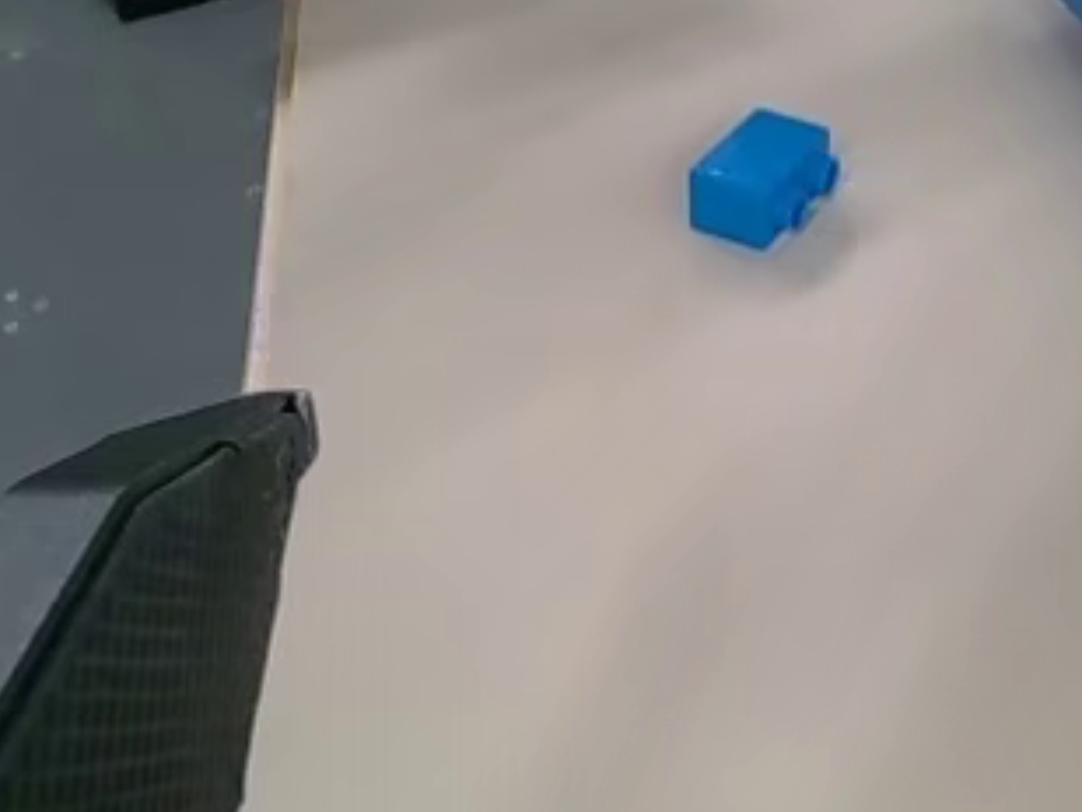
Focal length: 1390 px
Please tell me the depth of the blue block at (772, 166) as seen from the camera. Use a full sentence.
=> In camera coordinates, the blue block at (772, 166) has a depth of 11.5 inches.
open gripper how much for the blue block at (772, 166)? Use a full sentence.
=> To fit around the blue block at (772, 166), the fingers should spread 1.3 inches.
